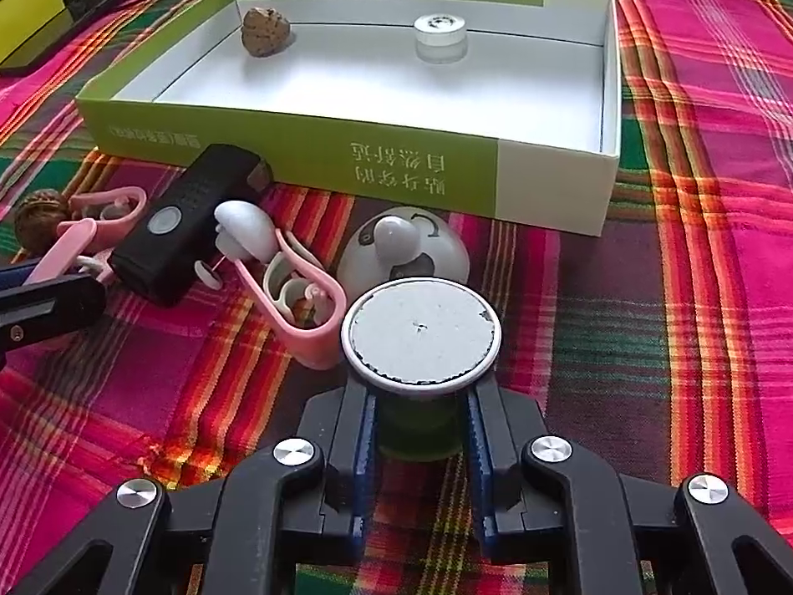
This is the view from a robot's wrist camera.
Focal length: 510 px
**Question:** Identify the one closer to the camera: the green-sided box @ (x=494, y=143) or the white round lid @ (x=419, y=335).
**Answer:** white round lid

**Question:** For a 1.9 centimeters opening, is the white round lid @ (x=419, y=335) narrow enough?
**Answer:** no

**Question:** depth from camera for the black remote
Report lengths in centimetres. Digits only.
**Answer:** 15.3

